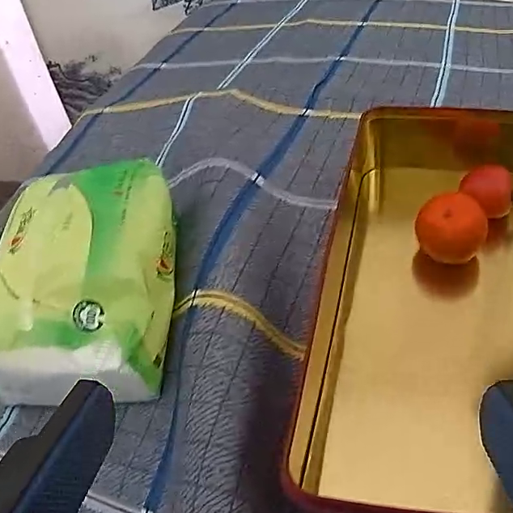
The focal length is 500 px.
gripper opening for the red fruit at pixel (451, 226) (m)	0.038
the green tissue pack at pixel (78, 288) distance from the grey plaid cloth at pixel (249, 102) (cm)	24.9
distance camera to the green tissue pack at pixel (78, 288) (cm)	21.7
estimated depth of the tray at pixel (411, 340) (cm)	23.5
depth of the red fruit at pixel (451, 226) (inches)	9.8
